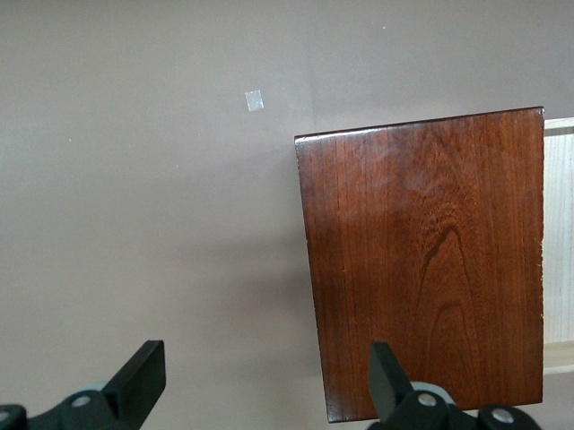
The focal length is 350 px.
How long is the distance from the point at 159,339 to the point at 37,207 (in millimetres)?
316

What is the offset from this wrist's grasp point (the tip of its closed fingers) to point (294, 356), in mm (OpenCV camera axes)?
(19, 191, 472)

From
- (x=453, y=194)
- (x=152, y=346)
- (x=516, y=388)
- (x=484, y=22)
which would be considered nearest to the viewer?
(x=152, y=346)

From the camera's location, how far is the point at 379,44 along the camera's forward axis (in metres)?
0.541

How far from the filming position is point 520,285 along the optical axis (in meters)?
0.382

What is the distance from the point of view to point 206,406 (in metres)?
0.659

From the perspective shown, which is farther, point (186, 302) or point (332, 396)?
point (186, 302)

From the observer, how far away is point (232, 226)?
1.962ft

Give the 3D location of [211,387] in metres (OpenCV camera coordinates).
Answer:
(-0.148, 0.318, 0.651)

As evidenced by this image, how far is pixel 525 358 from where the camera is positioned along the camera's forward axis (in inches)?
15.71

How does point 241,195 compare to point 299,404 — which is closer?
point 241,195

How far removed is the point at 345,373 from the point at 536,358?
221 mm

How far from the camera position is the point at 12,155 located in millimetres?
587

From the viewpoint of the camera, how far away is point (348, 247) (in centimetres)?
38.2

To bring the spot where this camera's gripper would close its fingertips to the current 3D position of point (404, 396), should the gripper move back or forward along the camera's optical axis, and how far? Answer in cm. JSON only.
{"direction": "back", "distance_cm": 5.3}

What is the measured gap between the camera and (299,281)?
61.1 cm

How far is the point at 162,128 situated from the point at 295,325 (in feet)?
1.346

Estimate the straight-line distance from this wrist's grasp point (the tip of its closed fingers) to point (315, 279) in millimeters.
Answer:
227

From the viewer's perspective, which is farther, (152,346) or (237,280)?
(237,280)

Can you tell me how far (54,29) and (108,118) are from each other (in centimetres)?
15.7

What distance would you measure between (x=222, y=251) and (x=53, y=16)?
0.461 meters

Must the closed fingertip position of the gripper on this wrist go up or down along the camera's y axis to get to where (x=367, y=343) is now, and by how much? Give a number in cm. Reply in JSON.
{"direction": "down", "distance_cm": 8.2}

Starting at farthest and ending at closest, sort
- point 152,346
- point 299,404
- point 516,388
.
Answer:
1. point 299,404
2. point 516,388
3. point 152,346

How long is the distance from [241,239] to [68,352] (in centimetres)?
40.0

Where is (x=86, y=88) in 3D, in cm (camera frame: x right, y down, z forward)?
(-33.3, -21.4, 56.4)

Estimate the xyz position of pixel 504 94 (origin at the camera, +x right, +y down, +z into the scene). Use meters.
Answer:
(0.341, -0.198, 0.548)

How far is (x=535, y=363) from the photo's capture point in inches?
15.72
